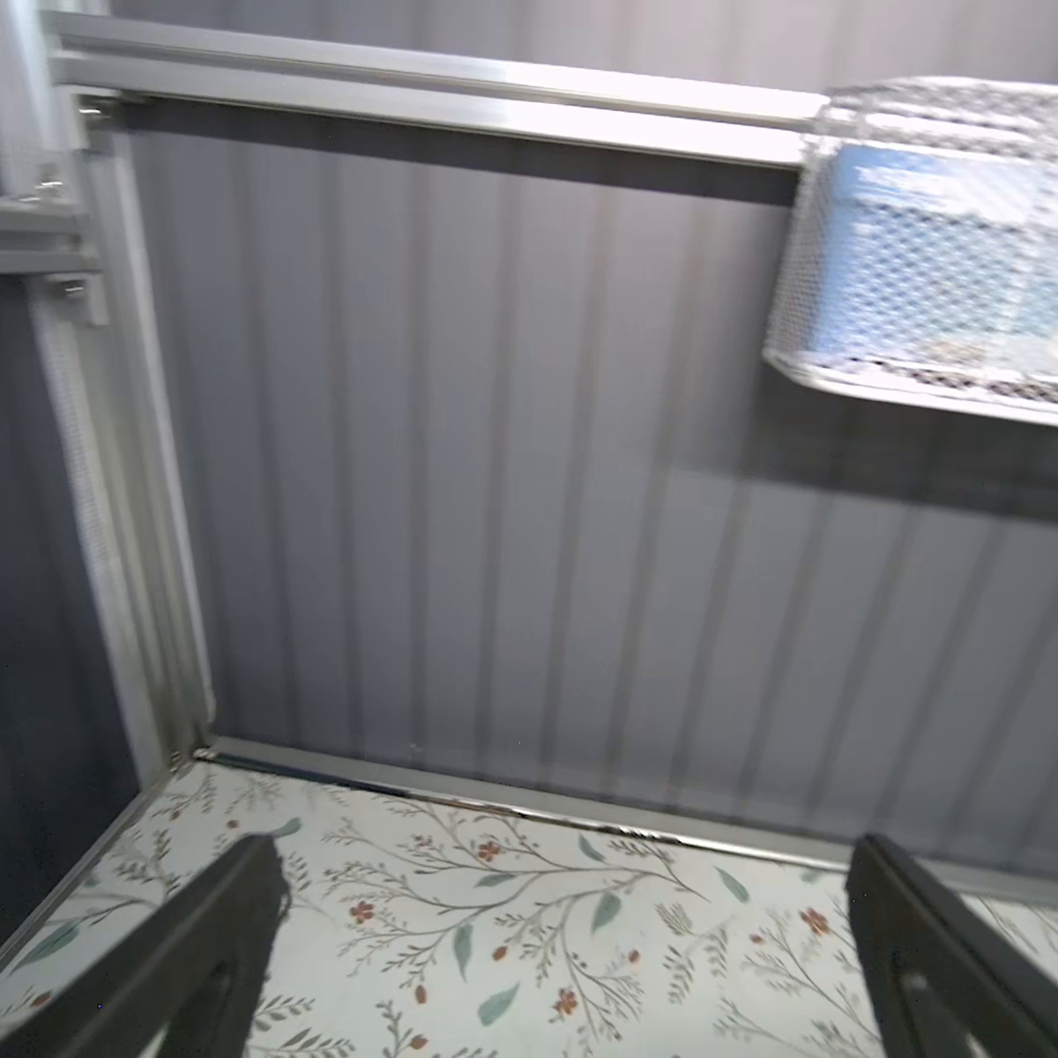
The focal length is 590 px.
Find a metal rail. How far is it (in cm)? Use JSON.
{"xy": [599, 108], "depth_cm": 31.4}
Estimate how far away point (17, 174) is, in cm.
33.9
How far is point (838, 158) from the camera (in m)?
0.281
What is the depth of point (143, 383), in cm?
41.3
